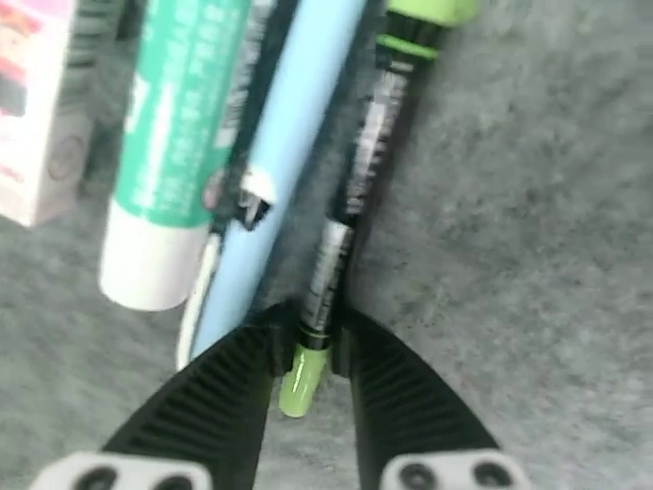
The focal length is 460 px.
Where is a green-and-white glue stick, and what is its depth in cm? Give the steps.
Location: (174, 134)
Endpoints: (122, 141), (213, 158)
Size in pixels = sqrt((213 - 122)^2 + (158 - 141)^2) = 93 px
True size: about 1.7 cm
Distance = focal length * true size / size in pixels = 460 * 1.7 / 93 = 8.4 cm
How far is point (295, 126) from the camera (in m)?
0.09
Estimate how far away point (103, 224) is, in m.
0.11
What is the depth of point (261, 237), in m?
0.10
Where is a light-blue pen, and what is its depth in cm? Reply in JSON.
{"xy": [297, 113], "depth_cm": 8.7}
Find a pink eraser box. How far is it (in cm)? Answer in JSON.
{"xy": [31, 113], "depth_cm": 8.5}
